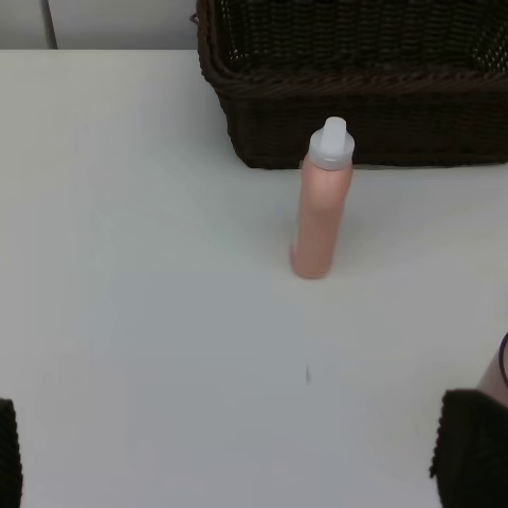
remaining stroke from the gripper tips to the pink bottle: 28.7 cm
the pink bottle L-R distance from jaws: 7.0 cm right
